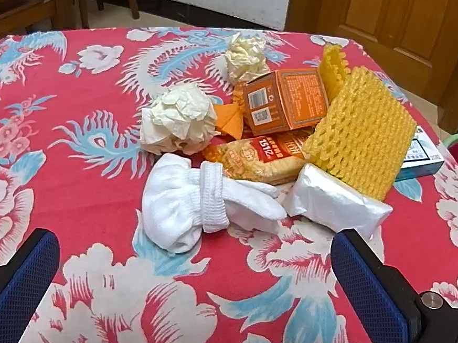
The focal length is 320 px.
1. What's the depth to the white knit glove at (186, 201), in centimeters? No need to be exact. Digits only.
19
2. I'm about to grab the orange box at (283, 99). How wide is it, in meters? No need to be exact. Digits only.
0.04
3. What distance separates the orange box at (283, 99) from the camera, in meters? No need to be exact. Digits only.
0.22
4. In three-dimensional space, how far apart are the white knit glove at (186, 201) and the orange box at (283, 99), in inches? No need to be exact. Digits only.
4
